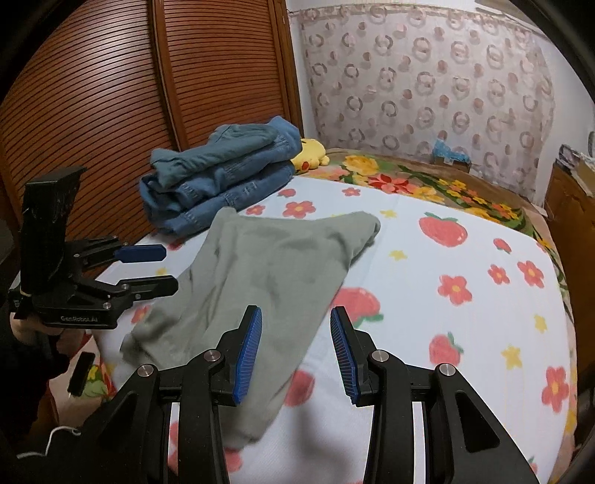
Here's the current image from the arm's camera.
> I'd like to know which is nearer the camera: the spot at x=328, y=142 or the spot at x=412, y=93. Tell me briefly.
The spot at x=412, y=93, by the look of it.
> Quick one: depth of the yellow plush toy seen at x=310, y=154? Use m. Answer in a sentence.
The camera is 1.096 m from the yellow plush toy seen at x=310, y=154.
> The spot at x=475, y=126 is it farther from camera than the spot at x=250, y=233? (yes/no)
yes
